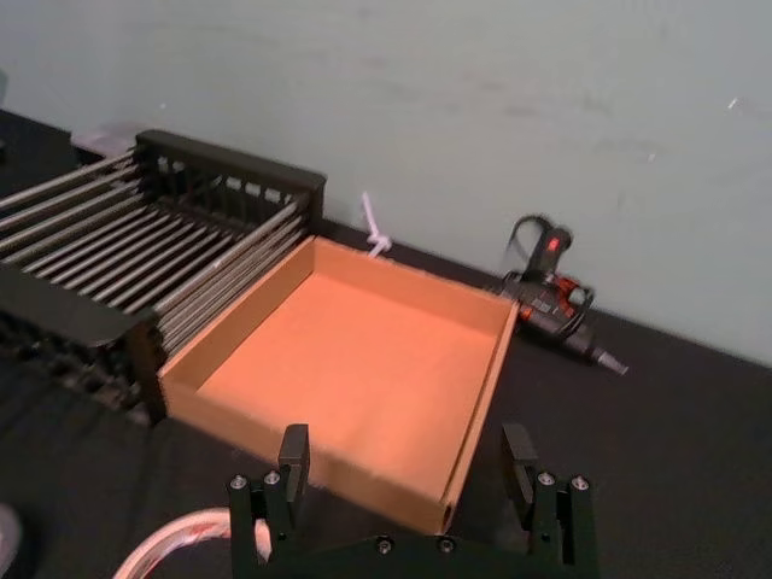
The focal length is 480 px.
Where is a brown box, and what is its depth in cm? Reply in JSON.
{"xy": [379, 352], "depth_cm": 39.2}
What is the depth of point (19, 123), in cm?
71.0
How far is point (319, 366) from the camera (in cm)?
37.2
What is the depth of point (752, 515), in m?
0.309
